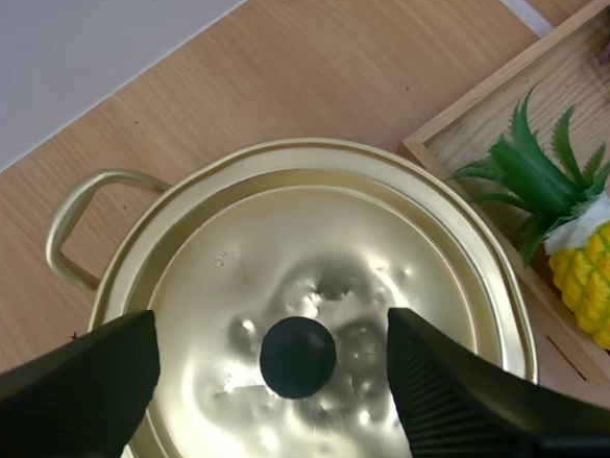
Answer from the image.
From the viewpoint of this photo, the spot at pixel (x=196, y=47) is 0.267 m away.
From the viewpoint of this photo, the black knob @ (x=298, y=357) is 0.129 m away.
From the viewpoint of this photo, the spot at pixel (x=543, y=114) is 0.233 m away.
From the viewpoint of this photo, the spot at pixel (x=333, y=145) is 0.167 m away.
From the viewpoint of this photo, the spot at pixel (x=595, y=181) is 0.176 m away.
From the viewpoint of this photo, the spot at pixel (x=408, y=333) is 0.098 m away.
